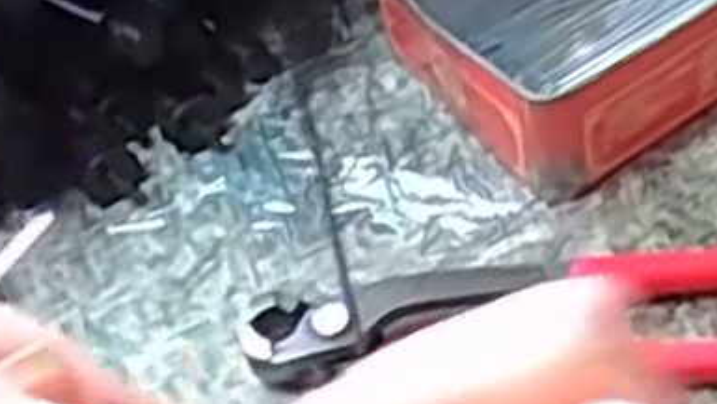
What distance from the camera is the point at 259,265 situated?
44.8cm

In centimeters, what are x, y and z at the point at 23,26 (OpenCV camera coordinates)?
(-9.7, -5.1, 43.6)

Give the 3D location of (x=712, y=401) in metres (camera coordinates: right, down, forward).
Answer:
(0.097, 0.055, 0.396)

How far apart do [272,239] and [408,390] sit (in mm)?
270

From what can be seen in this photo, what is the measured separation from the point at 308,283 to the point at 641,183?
0.106 m

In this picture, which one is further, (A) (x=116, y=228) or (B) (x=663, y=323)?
(A) (x=116, y=228)

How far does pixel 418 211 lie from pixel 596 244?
57 millimetres

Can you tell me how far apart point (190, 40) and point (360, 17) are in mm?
63

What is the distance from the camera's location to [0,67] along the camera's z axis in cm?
43.4

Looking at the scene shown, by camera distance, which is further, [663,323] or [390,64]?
[390,64]

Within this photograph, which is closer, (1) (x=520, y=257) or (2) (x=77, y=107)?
(1) (x=520, y=257)

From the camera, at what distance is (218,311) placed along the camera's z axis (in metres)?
0.441

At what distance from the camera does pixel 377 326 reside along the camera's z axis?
41.2 centimetres

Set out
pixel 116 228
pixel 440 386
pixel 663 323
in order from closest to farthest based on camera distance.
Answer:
pixel 440 386 → pixel 663 323 → pixel 116 228

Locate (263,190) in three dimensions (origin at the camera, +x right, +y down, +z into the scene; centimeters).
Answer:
(-2.9, -0.4, 46.4)

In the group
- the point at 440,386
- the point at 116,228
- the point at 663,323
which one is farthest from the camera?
the point at 116,228

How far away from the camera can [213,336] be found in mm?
435

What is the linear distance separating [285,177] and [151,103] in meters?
0.048

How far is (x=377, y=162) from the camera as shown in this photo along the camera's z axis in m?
0.464

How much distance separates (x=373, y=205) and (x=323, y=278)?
29 millimetres

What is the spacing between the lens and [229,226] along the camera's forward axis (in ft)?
1.507

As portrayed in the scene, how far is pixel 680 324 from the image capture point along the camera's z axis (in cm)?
41.0

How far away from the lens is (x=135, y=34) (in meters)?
0.444
